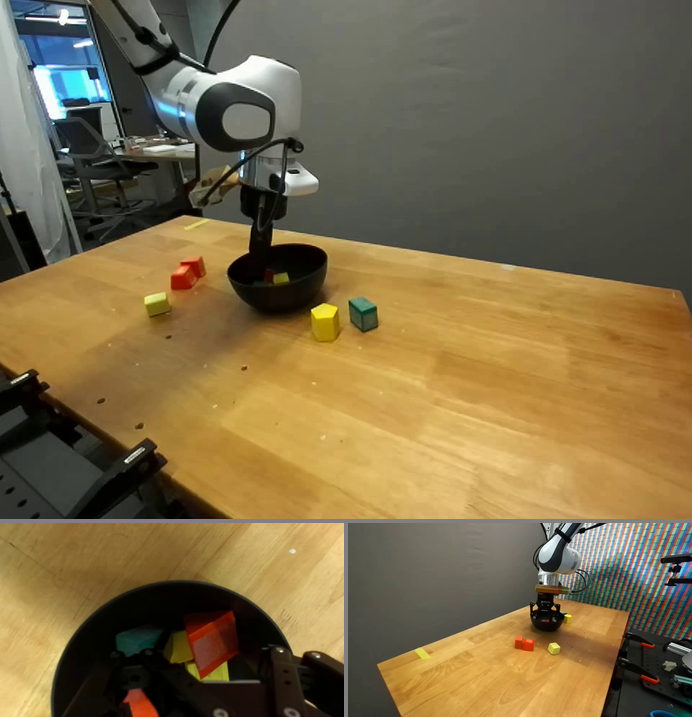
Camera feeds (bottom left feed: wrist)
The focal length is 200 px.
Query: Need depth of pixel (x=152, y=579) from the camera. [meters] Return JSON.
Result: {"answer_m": 0.186}
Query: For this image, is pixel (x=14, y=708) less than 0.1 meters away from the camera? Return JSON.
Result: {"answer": false}
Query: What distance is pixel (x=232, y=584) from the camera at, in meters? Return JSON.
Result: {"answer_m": 0.191}
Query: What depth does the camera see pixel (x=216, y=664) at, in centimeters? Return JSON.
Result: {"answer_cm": 15.4}
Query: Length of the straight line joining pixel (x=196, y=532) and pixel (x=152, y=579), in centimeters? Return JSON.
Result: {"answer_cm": 5.9}
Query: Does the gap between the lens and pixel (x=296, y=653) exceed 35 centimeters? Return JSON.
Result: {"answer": false}
